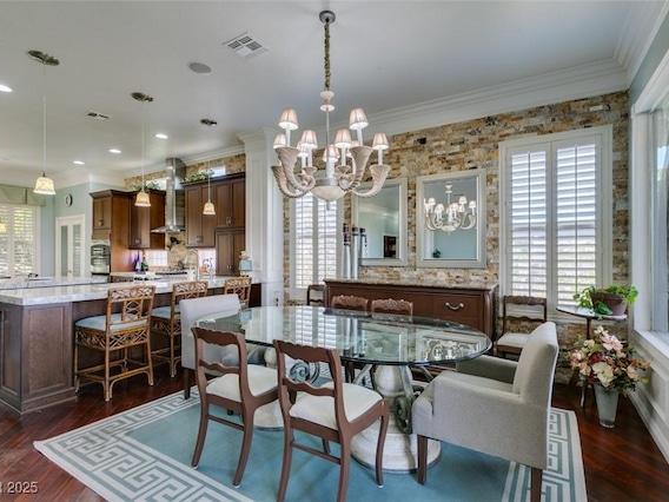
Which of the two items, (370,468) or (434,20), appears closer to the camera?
(370,468)

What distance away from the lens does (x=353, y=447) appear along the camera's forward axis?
2287 mm

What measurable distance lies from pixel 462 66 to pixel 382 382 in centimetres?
303

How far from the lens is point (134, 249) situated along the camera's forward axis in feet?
25.1

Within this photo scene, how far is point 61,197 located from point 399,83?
29.0ft

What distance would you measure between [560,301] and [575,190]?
1.12 m

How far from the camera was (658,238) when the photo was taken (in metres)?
2.81

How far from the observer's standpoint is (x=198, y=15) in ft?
9.27

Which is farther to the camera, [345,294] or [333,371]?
[345,294]

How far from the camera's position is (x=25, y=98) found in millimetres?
4416

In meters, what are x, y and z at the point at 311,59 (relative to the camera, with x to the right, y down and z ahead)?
(-0.21, -1.81, 3.42)

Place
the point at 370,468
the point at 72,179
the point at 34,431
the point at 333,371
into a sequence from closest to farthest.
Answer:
the point at 333,371 < the point at 370,468 < the point at 34,431 < the point at 72,179

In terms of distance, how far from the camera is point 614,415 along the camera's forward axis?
266cm

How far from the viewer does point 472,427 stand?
1867 mm

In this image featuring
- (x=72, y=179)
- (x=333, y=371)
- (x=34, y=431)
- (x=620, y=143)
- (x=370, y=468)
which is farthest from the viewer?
(x=72, y=179)

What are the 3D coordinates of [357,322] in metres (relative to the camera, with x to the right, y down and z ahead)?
(0.20, 0.59, 2.99)

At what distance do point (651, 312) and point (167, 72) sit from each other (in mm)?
5006

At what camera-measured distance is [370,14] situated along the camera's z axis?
9.01 feet

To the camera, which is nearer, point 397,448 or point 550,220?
point 397,448

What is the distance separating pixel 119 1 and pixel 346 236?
10.5 ft

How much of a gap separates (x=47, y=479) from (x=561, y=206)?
4.57 m

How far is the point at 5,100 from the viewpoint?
447cm

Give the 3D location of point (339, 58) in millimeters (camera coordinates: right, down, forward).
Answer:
(56, -1803, 3376)
